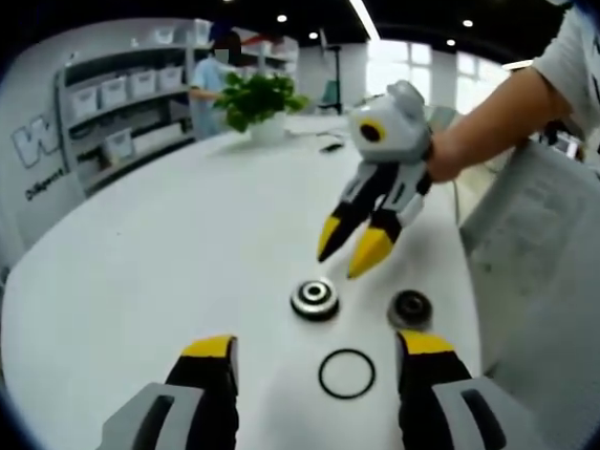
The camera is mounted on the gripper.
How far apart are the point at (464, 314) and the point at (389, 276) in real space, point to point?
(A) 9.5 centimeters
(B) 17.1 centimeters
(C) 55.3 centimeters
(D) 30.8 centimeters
A
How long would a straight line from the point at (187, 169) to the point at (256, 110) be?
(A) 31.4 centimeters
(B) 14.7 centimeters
A
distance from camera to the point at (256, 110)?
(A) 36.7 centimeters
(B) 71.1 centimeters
B
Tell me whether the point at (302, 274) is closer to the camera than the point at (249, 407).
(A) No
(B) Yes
A
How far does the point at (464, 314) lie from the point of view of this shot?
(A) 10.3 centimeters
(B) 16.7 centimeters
B
